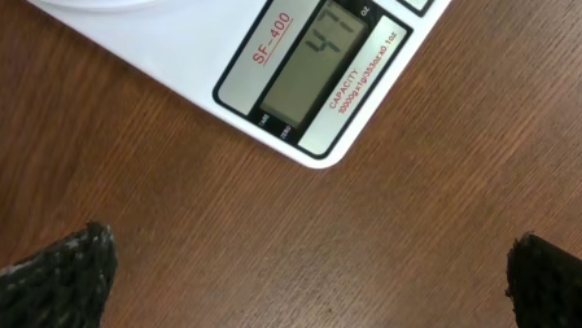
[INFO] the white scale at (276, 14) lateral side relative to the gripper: left
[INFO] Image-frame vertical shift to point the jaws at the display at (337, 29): up
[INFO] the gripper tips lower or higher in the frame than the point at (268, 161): lower
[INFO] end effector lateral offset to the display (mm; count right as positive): +8
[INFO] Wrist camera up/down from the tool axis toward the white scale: up
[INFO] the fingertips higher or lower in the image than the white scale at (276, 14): lower
